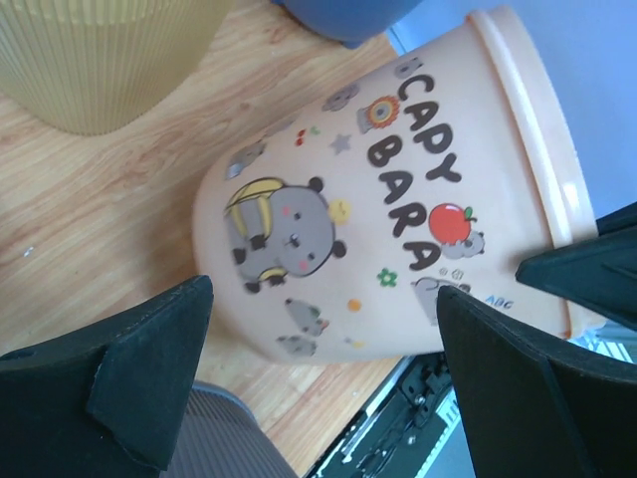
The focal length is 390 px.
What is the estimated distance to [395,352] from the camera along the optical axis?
259mm

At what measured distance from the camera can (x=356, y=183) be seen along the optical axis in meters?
0.222

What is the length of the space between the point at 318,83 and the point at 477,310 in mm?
449

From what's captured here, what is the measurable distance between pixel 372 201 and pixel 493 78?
0.283 feet

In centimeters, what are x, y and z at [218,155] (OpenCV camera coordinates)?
(-11.6, -9.5, 42.5)

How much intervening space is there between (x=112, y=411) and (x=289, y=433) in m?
0.385

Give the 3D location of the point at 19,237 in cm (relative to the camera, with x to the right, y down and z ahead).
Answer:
(-26.5, -0.4, 33.3)

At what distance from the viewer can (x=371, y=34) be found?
0.496m

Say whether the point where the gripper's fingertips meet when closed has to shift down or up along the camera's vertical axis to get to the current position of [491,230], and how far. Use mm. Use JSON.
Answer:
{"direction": "up", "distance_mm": 25}

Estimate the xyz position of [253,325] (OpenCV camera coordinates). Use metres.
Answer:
(-0.050, 0.058, 0.271)

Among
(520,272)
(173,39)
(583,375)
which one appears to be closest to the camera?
(583,375)

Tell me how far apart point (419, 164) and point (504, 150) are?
0.136 feet

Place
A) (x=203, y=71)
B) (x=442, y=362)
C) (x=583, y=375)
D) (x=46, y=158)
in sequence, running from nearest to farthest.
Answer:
(x=583, y=375) → (x=46, y=158) → (x=203, y=71) → (x=442, y=362)

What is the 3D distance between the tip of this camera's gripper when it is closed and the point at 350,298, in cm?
8.9

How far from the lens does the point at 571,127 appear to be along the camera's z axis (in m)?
0.546

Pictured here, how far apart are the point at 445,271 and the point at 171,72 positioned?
11.46 inches

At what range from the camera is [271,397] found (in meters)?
0.421

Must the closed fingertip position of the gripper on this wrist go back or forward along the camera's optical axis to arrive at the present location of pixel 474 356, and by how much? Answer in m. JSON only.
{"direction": "back", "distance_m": 0.037}

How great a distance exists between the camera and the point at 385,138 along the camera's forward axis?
0.714 feet

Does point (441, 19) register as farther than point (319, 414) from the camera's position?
Yes

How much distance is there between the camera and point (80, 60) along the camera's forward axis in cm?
22.9

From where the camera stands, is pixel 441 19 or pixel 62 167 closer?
pixel 62 167

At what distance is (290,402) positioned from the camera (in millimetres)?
431

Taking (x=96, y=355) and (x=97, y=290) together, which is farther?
(x=97, y=290)

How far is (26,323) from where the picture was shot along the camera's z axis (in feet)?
1.076

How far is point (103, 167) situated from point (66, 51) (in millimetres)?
170

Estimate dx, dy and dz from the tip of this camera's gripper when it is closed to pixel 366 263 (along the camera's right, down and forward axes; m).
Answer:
(0.025, -0.006, 0.076)
